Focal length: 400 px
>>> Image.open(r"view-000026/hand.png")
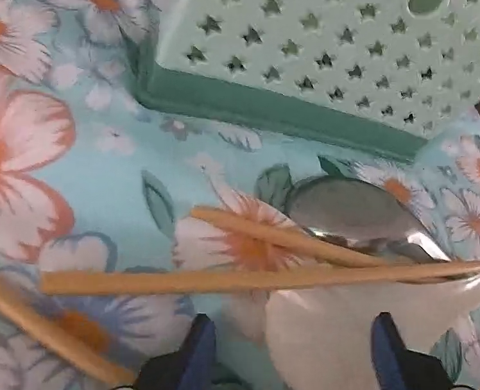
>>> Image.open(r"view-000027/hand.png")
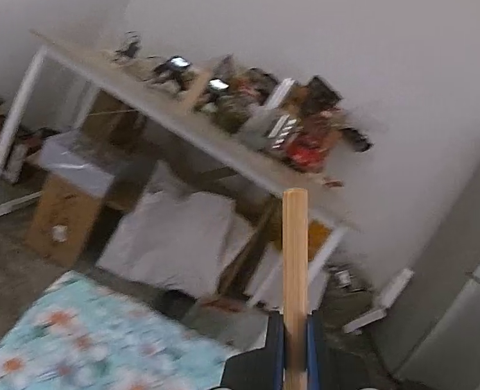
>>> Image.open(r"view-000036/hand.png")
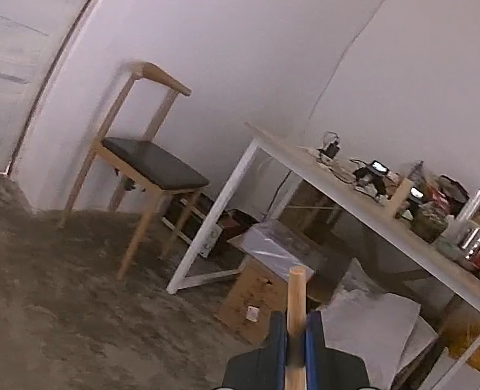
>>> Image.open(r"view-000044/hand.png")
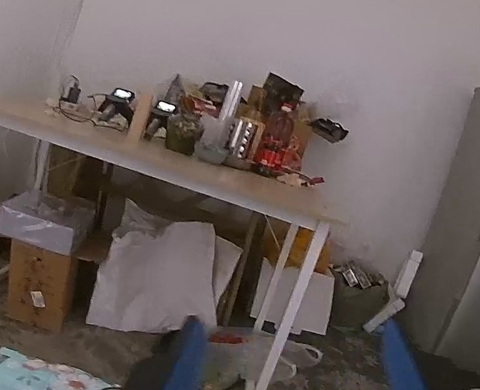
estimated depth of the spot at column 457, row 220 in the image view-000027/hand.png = 2156 millimeters.
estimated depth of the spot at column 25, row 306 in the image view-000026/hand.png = 100 millimeters.
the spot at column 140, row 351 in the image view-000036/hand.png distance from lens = 1124 millimeters.
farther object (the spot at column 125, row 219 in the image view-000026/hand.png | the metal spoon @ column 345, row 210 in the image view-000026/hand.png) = The metal spoon @ column 345, row 210 in the image view-000026/hand.png.
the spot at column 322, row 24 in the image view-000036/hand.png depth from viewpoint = 2201 millimeters.
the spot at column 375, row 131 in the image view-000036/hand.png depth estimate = 2410 millimeters.
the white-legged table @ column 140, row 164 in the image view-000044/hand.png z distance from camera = 991 millimeters.
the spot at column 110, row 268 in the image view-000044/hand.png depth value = 1338 millimeters.
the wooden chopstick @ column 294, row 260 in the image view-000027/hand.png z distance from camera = 111 millimeters.
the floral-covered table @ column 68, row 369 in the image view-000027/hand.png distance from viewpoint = 374 millimeters.
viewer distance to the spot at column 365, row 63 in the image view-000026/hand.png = 174 millimeters.
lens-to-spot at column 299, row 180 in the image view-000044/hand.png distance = 1456 millimeters.
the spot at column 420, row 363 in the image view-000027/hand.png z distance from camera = 1864 millimeters.
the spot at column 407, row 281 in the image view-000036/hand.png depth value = 1957 millimeters.
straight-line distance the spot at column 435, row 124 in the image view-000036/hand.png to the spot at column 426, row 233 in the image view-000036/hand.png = 1182 millimeters.
